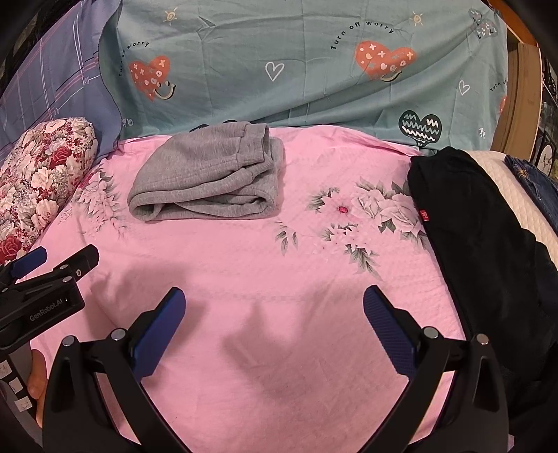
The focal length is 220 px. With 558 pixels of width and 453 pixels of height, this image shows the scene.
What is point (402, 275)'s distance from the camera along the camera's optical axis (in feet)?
0.812

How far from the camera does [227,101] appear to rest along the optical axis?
1.505ft

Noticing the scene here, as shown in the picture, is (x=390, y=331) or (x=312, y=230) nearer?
(x=390, y=331)

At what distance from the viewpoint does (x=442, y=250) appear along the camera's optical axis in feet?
0.830

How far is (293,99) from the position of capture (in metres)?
0.431

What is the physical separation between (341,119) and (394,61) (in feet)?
0.701

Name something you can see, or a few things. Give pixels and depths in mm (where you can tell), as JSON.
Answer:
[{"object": "black garment", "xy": [481, 244]}, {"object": "pink floral bedsheet", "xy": [265, 265], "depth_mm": 263}, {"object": "white quilted cover", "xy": [523, 195]}]

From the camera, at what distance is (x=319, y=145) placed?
43.4 cm

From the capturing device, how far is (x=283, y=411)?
0.459 ft

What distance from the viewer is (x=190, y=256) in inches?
10.58

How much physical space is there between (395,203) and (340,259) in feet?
0.569

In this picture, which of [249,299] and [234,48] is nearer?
[249,299]

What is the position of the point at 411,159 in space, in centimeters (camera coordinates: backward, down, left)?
(-39.9, -15.4, -30.4)

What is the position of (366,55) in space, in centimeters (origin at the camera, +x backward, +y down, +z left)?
(-33.9, -39.0, -20.3)

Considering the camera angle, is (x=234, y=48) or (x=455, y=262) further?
(x=234, y=48)

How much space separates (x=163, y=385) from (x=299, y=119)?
21.80 inches

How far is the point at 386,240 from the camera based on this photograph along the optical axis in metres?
0.289

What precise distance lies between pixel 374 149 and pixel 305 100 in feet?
0.646
